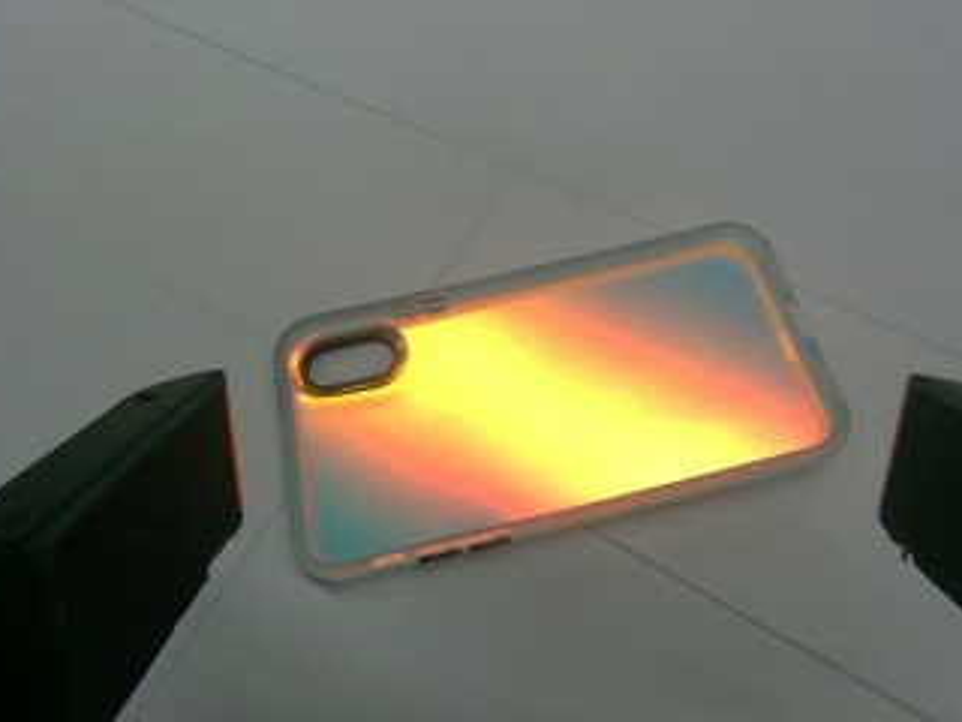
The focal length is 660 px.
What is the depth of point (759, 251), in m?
0.200
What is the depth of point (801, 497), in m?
0.171
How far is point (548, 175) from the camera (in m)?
0.218
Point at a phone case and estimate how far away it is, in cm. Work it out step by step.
Pixel: (599, 383)
Edge pixels: (285, 458), (813, 339)
Apparent span = √((813 − 285)² + (458 − 339)²) = 541 px
Real span ≈ 15.6 cm
Distance = focal length × real span / apparent span = 660 × 15.6 / 541 = 19.0 cm
